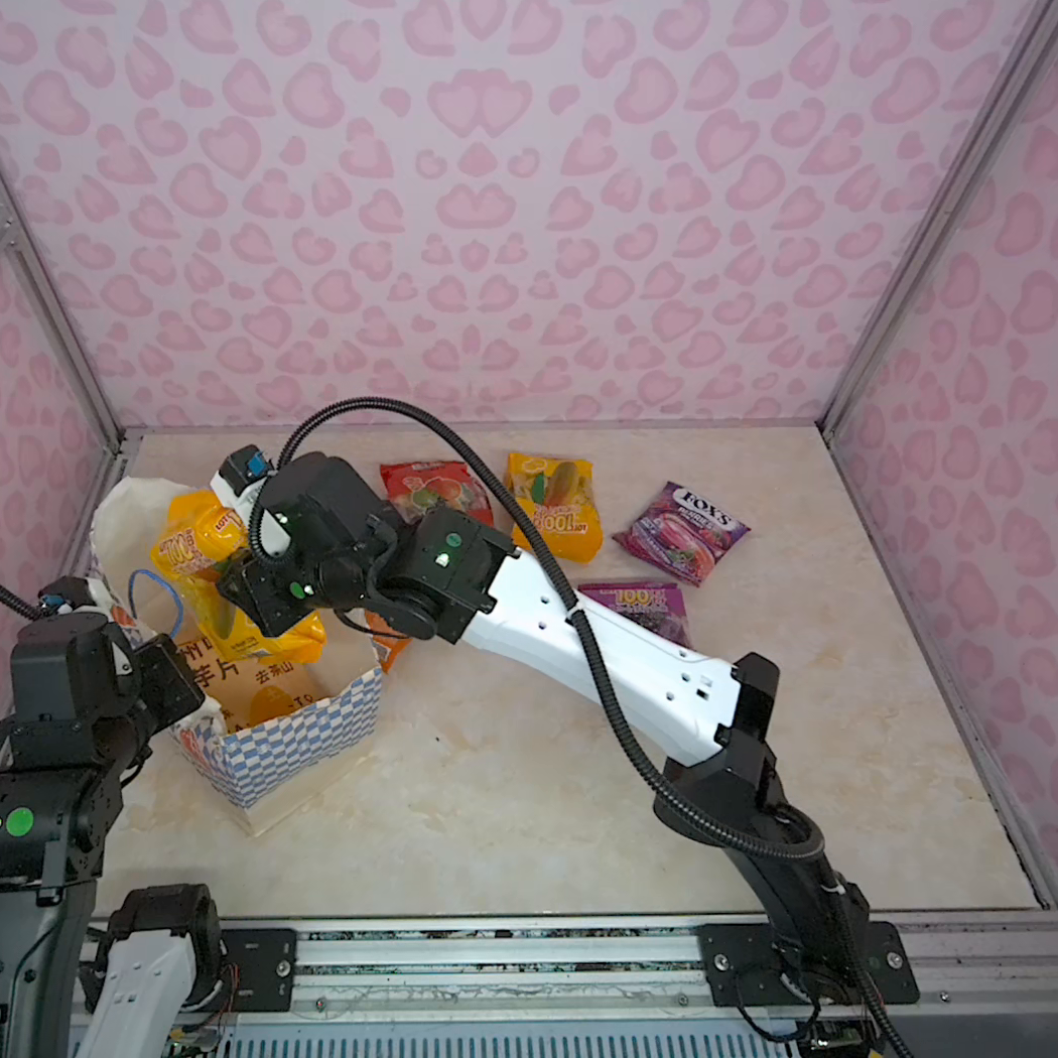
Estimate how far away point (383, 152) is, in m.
0.930
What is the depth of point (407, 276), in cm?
106.1
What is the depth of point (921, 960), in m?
0.768
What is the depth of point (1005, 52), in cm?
84.4
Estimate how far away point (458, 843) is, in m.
0.831
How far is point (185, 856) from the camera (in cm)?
81.7
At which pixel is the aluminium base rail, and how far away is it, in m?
(611, 981), 0.745 m
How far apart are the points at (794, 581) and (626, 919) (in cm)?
50.8
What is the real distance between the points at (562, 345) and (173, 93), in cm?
61.5
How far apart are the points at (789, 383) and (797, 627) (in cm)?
42.4
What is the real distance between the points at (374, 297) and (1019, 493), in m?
0.852
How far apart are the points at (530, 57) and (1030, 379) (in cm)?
69.0
